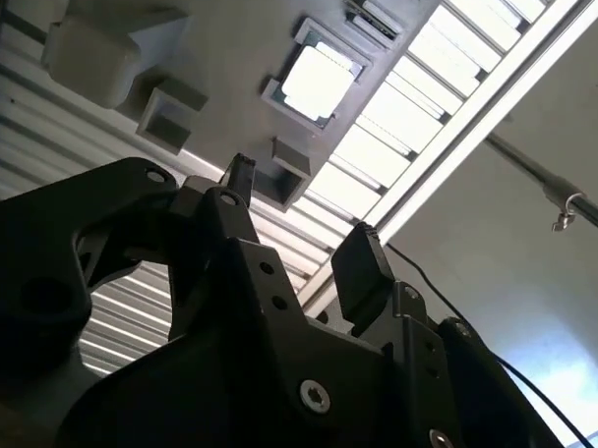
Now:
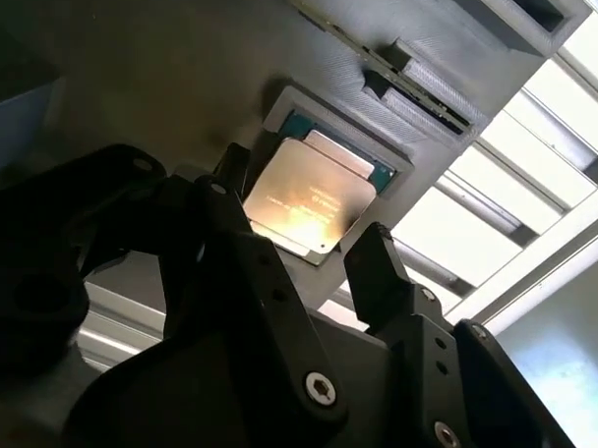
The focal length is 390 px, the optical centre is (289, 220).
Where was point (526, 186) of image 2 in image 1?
[440, 83]
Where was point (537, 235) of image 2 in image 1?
[451, 116]
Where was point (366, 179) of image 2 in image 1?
[348, 70]
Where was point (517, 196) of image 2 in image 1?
[436, 89]
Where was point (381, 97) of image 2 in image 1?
[353, 23]
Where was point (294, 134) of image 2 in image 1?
[310, 43]
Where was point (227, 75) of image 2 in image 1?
[276, 13]
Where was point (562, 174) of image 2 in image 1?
[459, 75]
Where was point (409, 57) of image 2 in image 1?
[365, 0]
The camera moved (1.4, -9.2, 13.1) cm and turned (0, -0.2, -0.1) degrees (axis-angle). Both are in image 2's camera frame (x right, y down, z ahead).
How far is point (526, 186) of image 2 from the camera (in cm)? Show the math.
In image 1: (440, 83)
Lens distortion: small
Without the rotation = (440, 83) rotated by (0, 0.2, 0.1) degrees = (442, 83)
Shift in y = 83 - 186 = -103 px
Pixels from centre = 83 - 220 = -137 px
Depth = (focal length * move down - pixels from centre * move ahead) / shift = (390 * (-9.2) - (-137) * 13.1) / (-103) = (-3588 - (-1794.7)) / (-103) = -1793.3 / (-103) = 17.4 cm
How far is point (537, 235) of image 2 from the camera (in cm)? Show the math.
In image 1: (451, 116)
Lens distortion: small
Without the rotation = (451, 116) rotated by (0, 0.2, 0.1) degrees = (453, 116)
Shift in y = 116 - 235 = -119 px
Pixels from centre = 116 - 220 = -104 px
Depth = (focal length * move down - pixels from centre * move ahead) / shift = (390 * (-9.2) - (-104) * 13.1) / (-119) = (-3588 - (-1362.4)) / (-119) = -2225.6 / (-119) = 18.7 cm
